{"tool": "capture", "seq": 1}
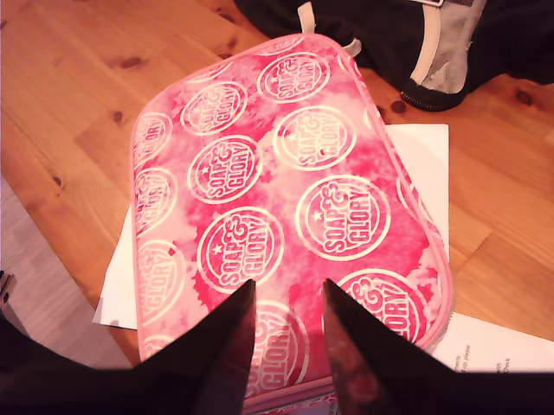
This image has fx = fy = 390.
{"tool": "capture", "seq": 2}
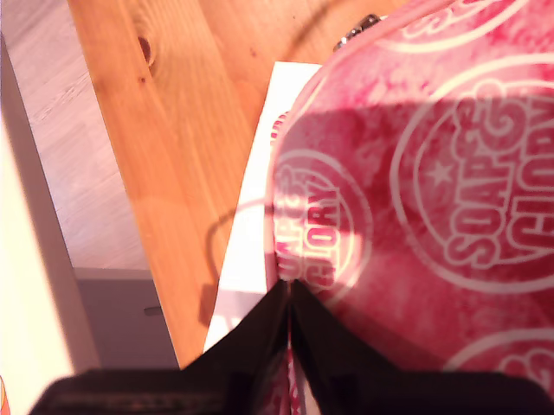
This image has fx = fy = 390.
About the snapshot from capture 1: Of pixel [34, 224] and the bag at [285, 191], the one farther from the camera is pixel [34, 224].
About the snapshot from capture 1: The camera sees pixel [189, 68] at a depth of 46.6 centimeters.
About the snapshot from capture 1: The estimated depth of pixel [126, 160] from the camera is 42.7 centimeters.
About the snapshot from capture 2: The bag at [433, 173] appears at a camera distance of 10.6 centimeters.
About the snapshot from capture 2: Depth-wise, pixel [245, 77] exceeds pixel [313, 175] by 7.8 centimeters.
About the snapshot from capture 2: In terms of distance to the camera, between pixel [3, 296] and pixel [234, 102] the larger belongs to pixel [3, 296].
